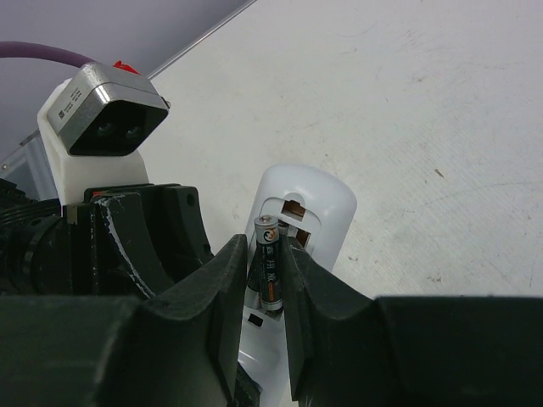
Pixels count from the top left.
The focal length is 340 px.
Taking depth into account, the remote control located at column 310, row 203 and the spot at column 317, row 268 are 40 millimeters apart.
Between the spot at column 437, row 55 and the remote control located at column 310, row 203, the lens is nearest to the remote control located at column 310, row 203.
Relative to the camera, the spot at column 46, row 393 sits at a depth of 29 millimeters.
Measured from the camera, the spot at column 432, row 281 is 320 millimeters away.
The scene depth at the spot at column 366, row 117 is 402 millimeters.
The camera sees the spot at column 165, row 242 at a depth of 199 millimeters.
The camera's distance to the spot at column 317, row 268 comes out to 104 millimeters.
